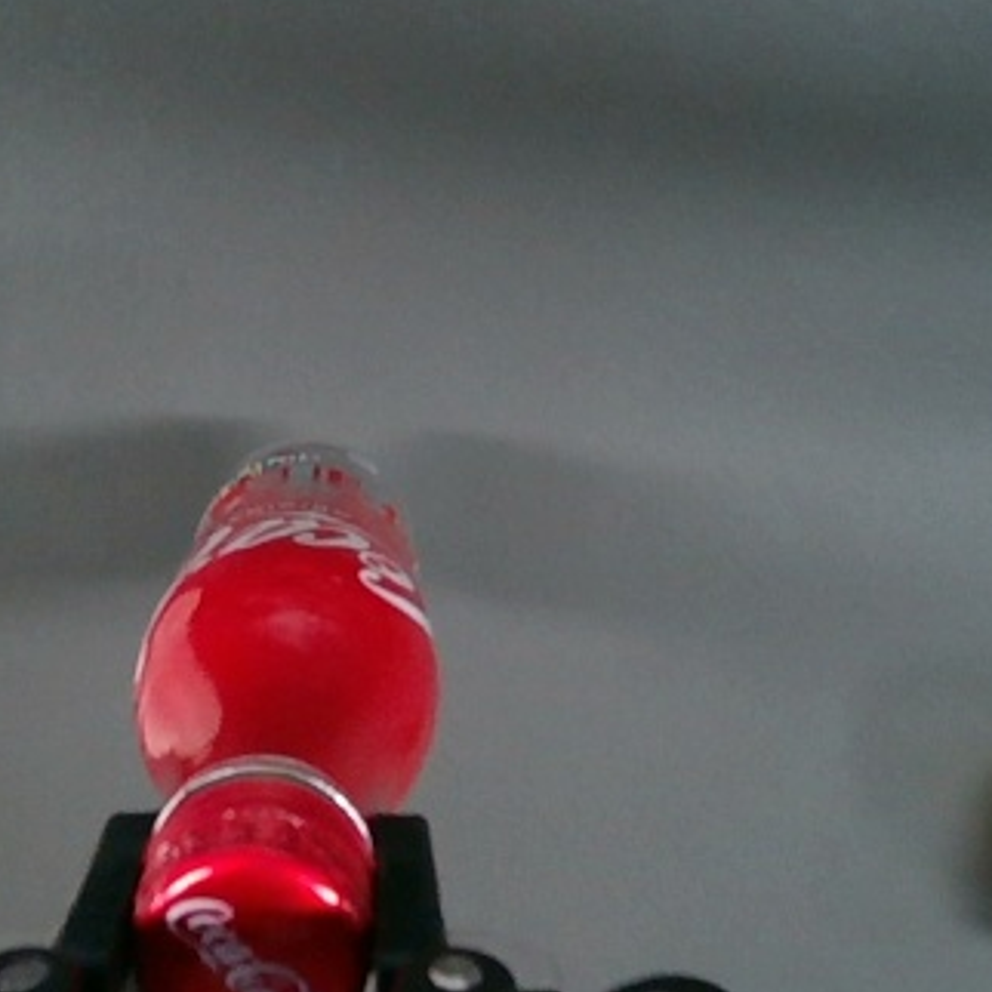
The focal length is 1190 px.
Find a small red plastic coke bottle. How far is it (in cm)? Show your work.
Pixel: (288, 682)
Opposite edges: (143, 753), (426, 753)
Apparent size = 426 - 143 = 283 px
Actual size ≈ 4.4 cm
Depth = focal length * actual size / apparent size = 1190 * 4.4 / 283 = 18.5 cm
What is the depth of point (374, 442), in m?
0.379
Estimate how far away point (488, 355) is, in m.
0.373
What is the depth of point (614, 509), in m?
0.389
